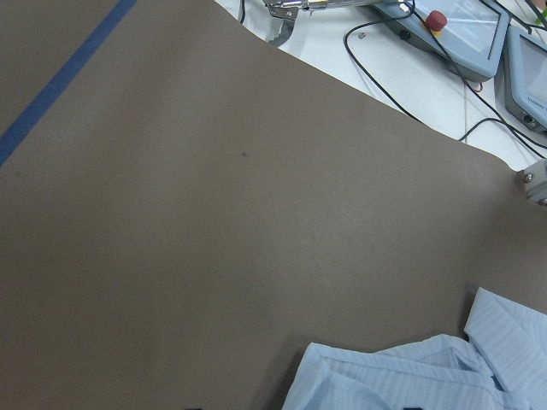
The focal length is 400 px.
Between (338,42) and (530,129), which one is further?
(530,129)

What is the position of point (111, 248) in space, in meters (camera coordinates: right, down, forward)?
(-0.085, 0.021, 0.209)

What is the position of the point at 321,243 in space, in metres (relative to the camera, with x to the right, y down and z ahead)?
(0.031, 0.024, 0.260)

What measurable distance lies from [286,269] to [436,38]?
0.501m

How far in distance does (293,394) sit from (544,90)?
67.4cm

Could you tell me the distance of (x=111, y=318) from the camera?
194mm

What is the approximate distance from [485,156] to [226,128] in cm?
24.3

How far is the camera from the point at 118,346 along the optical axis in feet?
0.623

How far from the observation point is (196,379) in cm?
19.6

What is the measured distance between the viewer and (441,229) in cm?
30.6

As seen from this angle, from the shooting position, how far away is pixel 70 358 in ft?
0.593

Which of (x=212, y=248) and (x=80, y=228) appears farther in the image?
(x=212, y=248)

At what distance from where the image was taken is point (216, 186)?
25.0 centimetres

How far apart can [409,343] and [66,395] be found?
0.192 metres

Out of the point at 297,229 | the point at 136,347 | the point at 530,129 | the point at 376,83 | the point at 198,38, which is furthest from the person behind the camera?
the point at 530,129

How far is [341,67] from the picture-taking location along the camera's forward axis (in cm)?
52.2

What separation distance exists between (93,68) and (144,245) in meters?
0.125

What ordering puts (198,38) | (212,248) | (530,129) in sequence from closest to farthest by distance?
(212,248) < (198,38) < (530,129)

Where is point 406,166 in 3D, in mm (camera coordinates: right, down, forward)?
(108, -34, 324)

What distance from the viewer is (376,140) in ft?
1.066

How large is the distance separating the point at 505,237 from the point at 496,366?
0.112 meters

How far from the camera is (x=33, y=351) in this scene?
17.7cm

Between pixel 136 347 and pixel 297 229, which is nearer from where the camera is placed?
pixel 136 347
